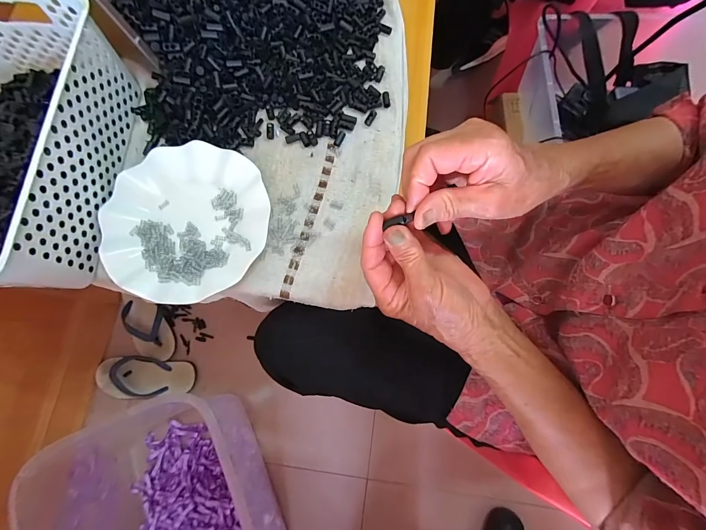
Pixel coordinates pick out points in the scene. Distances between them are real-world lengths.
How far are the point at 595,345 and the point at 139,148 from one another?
534 mm

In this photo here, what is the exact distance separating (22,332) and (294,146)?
28.30 inches

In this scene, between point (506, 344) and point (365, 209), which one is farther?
point (365, 209)

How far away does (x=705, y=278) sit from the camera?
0.741 feet

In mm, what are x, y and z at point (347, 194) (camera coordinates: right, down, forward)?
(-7, -84, 400)

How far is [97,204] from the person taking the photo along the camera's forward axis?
0.37m

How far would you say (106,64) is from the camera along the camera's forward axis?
36.8 cm

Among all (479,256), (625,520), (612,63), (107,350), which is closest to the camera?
(625,520)

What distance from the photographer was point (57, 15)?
0.36 m

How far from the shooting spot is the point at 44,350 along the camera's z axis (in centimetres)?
72.8

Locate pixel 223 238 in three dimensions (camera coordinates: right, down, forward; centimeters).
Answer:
(-14.8, -3.1, 38.4)

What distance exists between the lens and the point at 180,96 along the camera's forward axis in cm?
39.5

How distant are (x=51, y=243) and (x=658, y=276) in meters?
0.53

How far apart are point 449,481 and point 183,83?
901 mm

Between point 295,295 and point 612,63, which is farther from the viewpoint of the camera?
point 612,63

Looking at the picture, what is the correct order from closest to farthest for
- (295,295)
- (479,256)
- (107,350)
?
(295,295), (479,256), (107,350)

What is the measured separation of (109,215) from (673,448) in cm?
52.7

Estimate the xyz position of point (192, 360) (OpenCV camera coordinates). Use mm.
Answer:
(-393, 233, 826)

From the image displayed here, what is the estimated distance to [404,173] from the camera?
26.4 cm

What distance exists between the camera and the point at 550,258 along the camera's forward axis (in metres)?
0.36

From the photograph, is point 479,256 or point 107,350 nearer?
point 479,256

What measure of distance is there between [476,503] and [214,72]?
945 millimetres

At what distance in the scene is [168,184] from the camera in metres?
0.40
